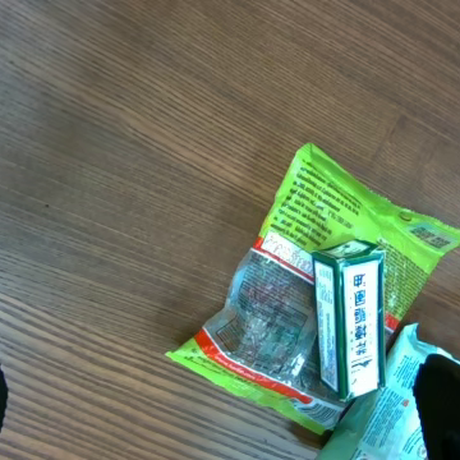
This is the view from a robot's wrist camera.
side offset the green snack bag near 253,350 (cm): 2.6 to the right
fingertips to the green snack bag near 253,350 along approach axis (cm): 12.5
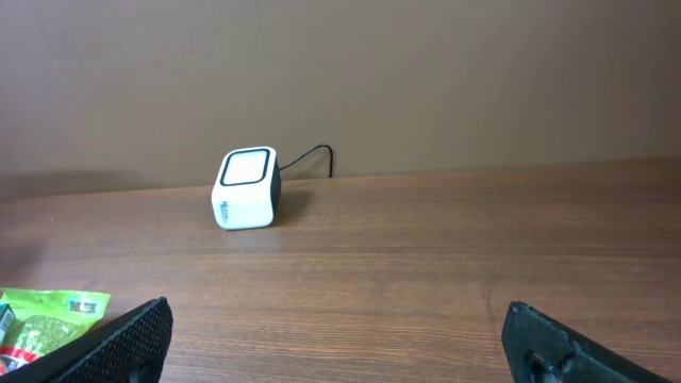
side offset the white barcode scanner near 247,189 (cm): 13.2 to the left
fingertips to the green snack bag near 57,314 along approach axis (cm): 20.2
